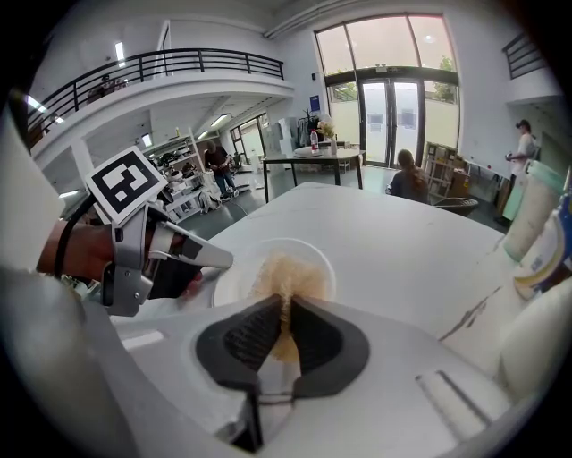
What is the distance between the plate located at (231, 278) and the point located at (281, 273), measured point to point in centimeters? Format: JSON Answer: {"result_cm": 9}
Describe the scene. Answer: Two grippers are working at a white table, and the nearer one holds a tan, fibrous-looking item over a round white dish. Behind them is a bright, high-ceilinged room with a railed upper level, tall glass doors and shelves. A few people are in the background.
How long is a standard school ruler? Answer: About 30 centimetres
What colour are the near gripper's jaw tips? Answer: The near gripper's jaw tips are black.
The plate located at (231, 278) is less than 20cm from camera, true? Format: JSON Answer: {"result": true}
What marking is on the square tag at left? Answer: A black and white fiducial-style pattern
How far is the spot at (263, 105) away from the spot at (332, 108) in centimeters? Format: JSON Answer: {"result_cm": 249}
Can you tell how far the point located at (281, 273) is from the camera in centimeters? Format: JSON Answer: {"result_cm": 11}
